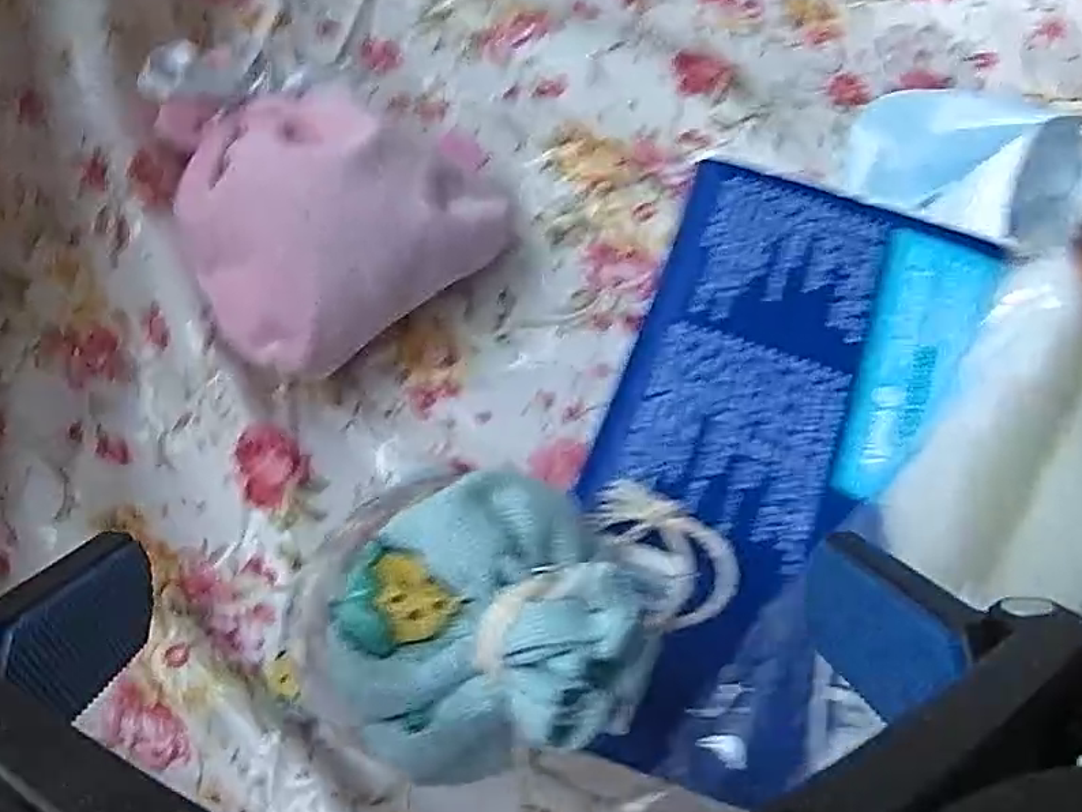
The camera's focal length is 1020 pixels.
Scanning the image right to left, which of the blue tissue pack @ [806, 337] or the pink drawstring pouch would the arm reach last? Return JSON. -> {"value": "the pink drawstring pouch"}
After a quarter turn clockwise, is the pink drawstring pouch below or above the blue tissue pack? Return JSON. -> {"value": "above"}
